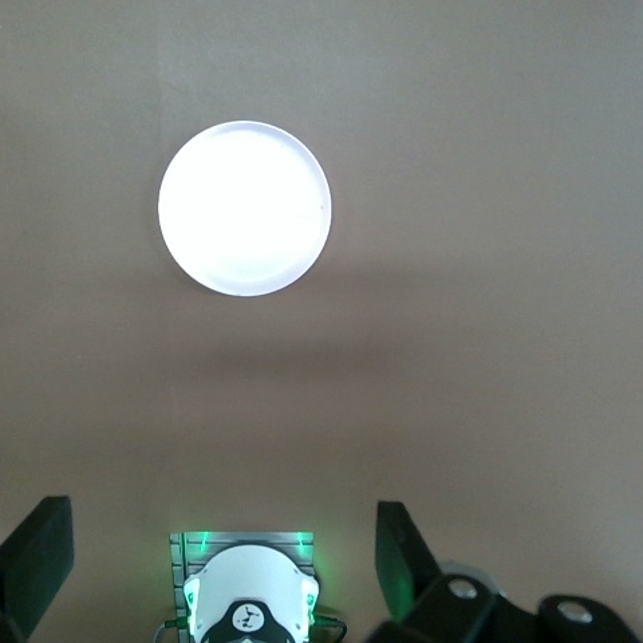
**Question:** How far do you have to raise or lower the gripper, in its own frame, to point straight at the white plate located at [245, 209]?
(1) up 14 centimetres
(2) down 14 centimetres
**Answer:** 1

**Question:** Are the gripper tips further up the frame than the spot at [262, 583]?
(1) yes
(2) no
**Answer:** 1

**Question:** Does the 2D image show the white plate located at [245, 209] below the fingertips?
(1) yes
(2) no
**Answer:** 2

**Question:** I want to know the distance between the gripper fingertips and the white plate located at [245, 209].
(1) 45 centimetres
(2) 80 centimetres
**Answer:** 1

